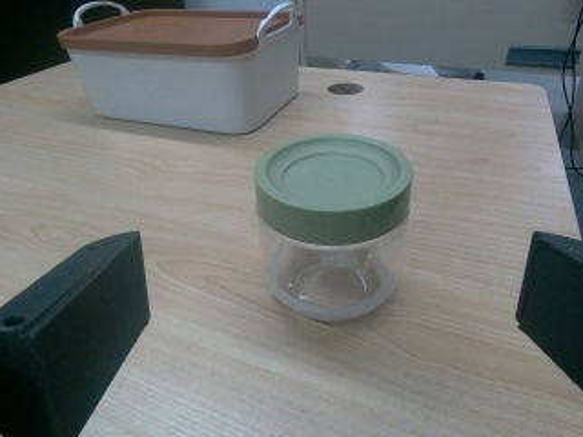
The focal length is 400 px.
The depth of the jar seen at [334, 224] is 0.209m.
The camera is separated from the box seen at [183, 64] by 0.486m.
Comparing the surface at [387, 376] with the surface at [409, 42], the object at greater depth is the surface at [409, 42].
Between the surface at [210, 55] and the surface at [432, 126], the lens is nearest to the surface at [210, 55].
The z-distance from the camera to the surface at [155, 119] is 0.567m.
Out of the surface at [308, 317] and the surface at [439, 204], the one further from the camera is the surface at [439, 204].
